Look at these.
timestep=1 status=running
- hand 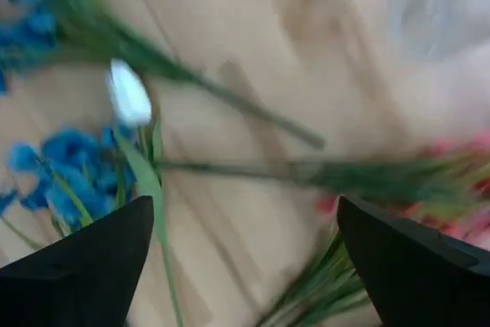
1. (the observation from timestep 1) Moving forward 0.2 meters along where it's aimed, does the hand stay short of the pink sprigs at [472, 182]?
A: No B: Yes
A
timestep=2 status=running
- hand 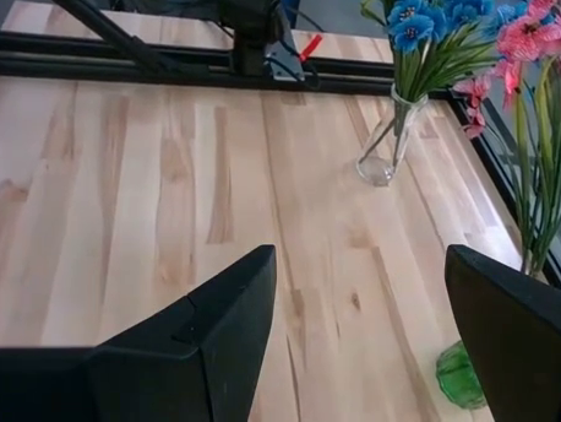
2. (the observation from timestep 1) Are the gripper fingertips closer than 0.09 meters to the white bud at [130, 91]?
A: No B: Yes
A
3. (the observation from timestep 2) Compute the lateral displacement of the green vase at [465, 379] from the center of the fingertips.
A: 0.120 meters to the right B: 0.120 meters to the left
A
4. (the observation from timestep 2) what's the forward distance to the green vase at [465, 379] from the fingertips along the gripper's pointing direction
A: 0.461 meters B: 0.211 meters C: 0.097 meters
B
